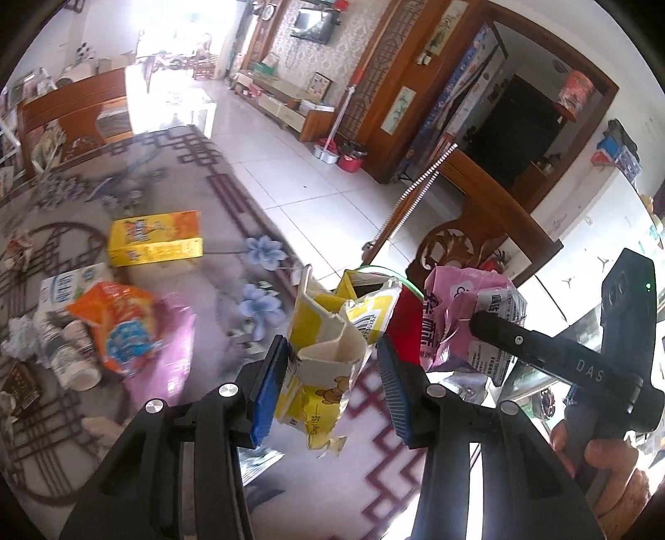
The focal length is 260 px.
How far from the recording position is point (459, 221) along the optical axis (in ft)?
1.92

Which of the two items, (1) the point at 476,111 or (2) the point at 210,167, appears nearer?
(2) the point at 210,167

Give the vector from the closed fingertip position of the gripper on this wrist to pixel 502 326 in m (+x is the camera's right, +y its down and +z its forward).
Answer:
(0.105, -0.006, 0.001)

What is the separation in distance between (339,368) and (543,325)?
1.61 meters

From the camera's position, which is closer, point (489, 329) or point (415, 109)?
point (489, 329)

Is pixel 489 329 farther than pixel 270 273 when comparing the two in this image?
No

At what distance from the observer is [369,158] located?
87.93 inches

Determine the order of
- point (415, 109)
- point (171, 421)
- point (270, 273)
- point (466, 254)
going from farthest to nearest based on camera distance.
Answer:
point (415, 109), point (466, 254), point (270, 273), point (171, 421)

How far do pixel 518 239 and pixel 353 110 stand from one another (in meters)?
2.18

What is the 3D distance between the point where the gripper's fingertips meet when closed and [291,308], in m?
0.20

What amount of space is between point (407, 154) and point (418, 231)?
794 mm

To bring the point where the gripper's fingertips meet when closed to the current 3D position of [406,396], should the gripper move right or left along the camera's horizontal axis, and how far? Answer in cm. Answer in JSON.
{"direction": "right", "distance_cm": 2.5}

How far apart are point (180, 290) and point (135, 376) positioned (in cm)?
12.8

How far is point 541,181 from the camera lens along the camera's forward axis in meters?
1.95

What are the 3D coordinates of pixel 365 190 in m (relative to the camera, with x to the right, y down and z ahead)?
(0.286, -0.767, 2.096)

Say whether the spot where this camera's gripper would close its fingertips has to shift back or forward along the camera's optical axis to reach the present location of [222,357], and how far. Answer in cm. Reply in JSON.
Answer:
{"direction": "forward", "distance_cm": 12.1}

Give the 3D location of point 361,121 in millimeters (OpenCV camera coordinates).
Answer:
(272, -1483, 2051)

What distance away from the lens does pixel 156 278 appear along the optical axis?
0.27 m

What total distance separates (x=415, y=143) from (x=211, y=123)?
1774 millimetres

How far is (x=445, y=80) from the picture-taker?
149.2cm

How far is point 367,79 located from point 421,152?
901 mm

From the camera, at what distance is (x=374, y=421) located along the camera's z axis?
264mm

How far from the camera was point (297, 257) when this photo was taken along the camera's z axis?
0.37 m

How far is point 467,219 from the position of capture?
57.0 centimetres

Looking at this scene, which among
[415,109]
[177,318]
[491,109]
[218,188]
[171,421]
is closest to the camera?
[171,421]

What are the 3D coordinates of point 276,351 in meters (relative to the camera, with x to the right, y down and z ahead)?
(-0.023, 0.029, 0.100)

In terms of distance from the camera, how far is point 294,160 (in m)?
2.02
